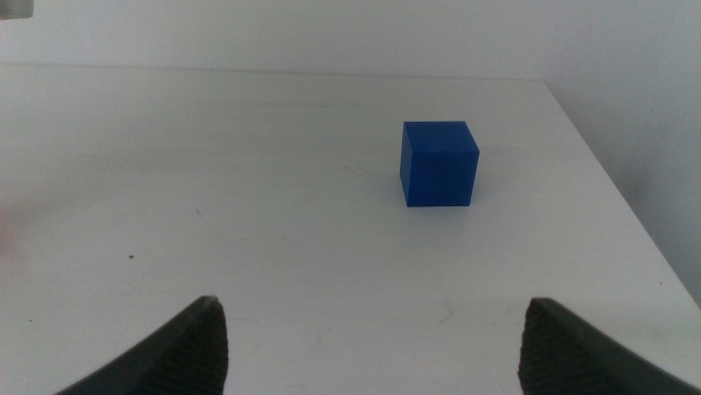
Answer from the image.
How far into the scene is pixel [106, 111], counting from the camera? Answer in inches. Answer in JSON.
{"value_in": 21.0}
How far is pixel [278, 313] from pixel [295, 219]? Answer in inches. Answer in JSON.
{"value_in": 3.7}
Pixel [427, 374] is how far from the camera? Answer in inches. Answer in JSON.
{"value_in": 10.7}
